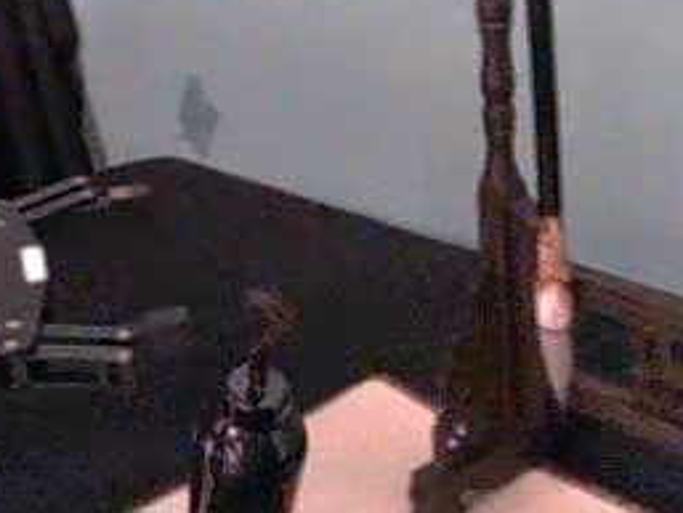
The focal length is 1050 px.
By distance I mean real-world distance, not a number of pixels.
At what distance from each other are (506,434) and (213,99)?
490 millimetres

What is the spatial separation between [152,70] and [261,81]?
0.164m

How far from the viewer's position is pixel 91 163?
1.074 m

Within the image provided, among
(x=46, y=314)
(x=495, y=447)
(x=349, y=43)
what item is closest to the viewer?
(x=46, y=314)

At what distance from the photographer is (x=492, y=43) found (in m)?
0.386

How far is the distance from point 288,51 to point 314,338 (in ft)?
0.820

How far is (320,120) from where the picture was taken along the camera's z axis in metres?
0.764

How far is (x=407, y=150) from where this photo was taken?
70.1 centimetres

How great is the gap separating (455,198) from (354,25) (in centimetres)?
13.1

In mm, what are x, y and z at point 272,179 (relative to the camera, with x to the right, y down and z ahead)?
(-57, -62, 840)

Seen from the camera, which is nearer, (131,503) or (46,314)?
(46,314)

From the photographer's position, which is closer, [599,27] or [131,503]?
[131,503]

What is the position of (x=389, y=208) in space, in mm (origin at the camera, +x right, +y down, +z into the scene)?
(31, -33, 736)

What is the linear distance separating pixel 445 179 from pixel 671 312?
0.322 metres

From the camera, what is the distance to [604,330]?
41.5 centimetres

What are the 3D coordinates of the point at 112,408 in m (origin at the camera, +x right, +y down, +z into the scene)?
(-0.126, 0.083, 0.566)

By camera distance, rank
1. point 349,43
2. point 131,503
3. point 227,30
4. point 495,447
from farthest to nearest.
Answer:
point 227,30 > point 349,43 > point 131,503 > point 495,447

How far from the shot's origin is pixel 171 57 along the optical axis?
88.8 centimetres

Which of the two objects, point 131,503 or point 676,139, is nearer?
point 131,503

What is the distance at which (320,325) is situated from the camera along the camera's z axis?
0.618m

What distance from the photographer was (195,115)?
89.5 cm

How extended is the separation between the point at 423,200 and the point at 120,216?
25.9 centimetres

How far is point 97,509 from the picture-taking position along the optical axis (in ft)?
1.589
